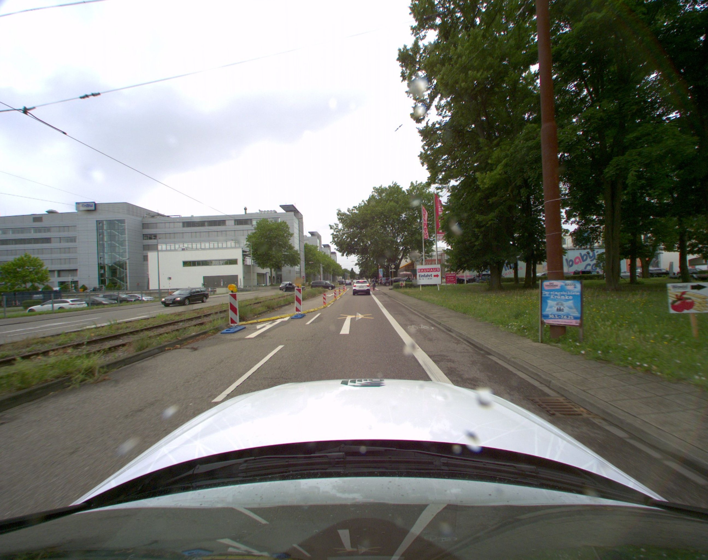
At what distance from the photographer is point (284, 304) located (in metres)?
17.4

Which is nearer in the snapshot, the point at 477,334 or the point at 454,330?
the point at 477,334

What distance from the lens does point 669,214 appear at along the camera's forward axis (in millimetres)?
17599

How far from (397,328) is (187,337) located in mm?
6075

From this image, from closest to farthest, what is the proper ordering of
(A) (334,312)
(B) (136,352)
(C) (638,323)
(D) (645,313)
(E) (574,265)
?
1. (C) (638,323)
2. (B) (136,352)
3. (D) (645,313)
4. (A) (334,312)
5. (E) (574,265)

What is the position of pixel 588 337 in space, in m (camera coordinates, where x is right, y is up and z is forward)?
(3.97, -1.00, 4.58)

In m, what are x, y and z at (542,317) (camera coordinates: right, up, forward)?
(3.65, -0.76, 5.28)

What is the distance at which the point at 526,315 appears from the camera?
6.64m

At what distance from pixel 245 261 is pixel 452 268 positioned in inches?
2278

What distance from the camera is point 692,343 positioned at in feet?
13.9

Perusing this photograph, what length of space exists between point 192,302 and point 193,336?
59.9 ft

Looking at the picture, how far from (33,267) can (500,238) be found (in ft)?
258

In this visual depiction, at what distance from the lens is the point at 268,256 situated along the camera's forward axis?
6862 centimetres

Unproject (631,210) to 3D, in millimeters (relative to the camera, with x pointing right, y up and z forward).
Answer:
(19598, 4801, 19025)

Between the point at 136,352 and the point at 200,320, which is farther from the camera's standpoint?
the point at 200,320

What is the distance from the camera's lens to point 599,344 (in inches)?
173

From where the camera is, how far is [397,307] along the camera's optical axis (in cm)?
1412

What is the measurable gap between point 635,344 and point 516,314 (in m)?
3.36

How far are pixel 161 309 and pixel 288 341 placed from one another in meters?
18.6

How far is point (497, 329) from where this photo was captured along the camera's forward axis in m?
6.89

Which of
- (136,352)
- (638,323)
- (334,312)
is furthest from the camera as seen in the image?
(334,312)

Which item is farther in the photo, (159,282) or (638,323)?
(159,282)

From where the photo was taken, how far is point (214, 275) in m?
65.5
